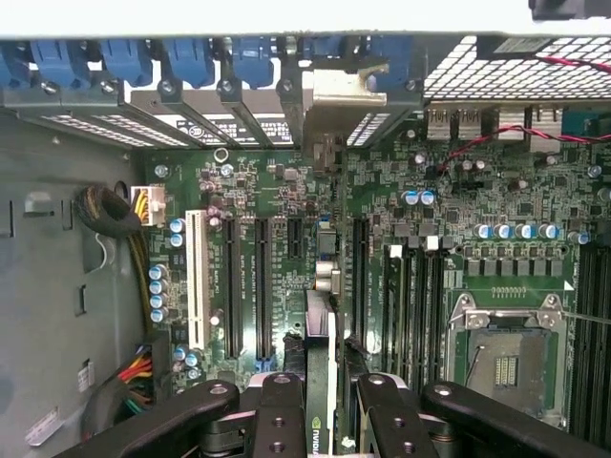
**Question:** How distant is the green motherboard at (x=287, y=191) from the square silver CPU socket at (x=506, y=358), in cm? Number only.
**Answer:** 17.7

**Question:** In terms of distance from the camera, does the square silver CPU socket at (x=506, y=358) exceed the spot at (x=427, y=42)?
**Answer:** Yes.

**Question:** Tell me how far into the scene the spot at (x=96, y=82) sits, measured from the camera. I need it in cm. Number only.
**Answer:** 12.5

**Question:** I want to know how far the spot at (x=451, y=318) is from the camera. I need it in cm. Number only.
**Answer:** 24.0

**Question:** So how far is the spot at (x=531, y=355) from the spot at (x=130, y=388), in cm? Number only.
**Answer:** 24.5

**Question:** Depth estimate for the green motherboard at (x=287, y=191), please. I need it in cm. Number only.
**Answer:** 23.6

